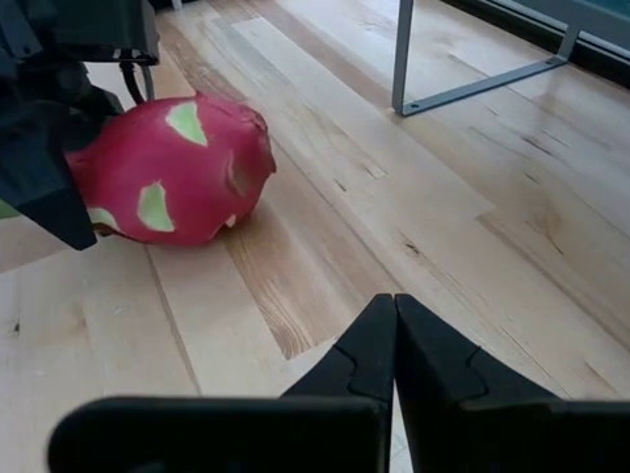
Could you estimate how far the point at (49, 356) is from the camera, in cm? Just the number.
23.9
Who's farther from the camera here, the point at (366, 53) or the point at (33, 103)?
point at (366, 53)
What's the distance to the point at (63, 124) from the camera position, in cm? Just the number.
23.0
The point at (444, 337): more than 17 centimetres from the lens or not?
no
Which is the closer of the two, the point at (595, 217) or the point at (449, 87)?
point at (595, 217)
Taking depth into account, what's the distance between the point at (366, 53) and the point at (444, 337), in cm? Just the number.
45.4
